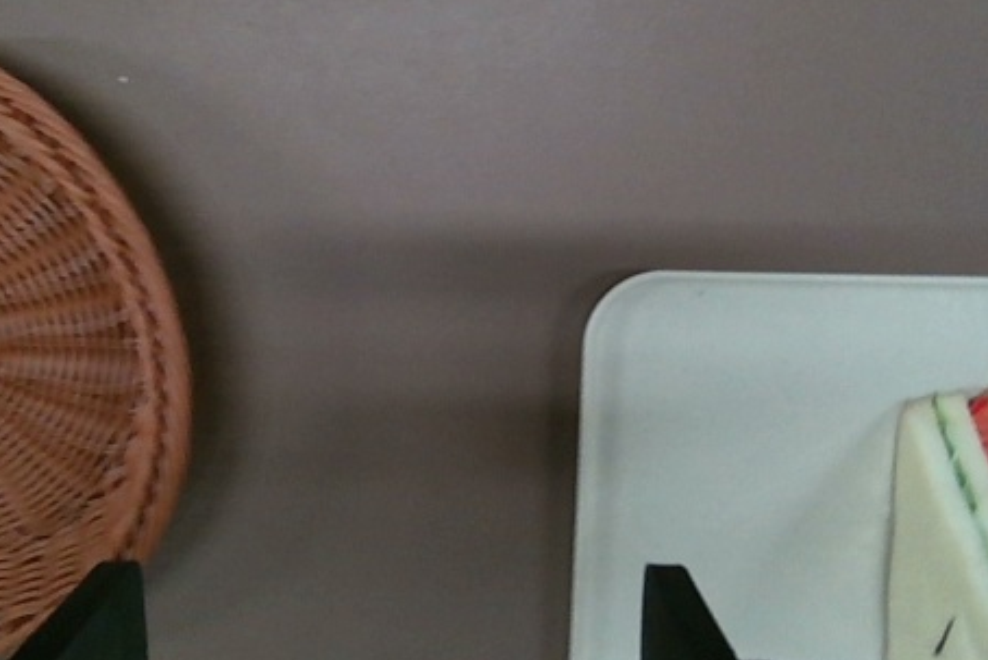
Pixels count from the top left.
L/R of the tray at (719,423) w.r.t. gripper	Right
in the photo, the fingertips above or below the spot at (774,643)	Above
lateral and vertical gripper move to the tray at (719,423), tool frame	Right by 132mm, down by 41mm
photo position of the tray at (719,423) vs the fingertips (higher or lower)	Higher
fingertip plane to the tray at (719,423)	223mm
